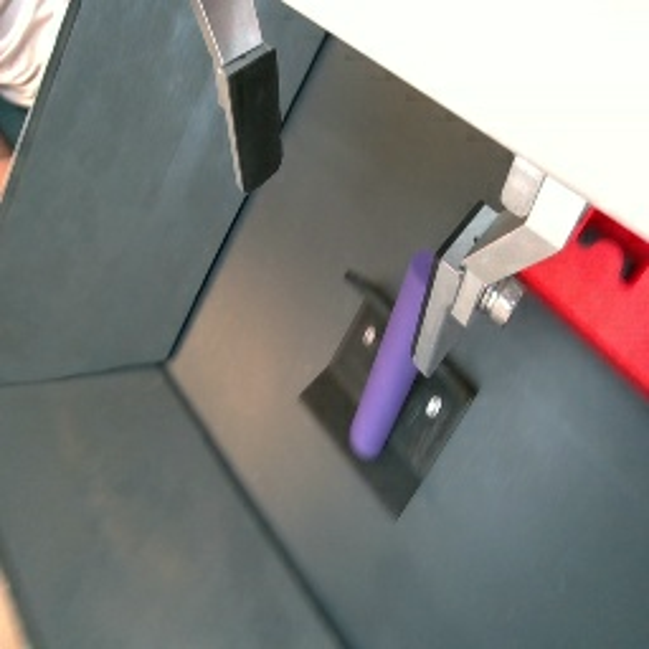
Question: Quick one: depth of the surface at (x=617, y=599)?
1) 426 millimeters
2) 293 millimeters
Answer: 2)

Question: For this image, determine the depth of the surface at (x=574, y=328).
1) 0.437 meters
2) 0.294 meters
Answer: 2)

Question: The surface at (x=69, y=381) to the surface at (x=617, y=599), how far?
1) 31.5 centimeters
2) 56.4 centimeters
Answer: 2)

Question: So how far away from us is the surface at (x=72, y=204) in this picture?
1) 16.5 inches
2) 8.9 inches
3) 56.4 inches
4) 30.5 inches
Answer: 1)

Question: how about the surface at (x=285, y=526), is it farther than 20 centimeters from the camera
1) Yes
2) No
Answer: 1)

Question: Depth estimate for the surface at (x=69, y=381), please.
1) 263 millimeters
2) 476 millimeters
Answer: 2)

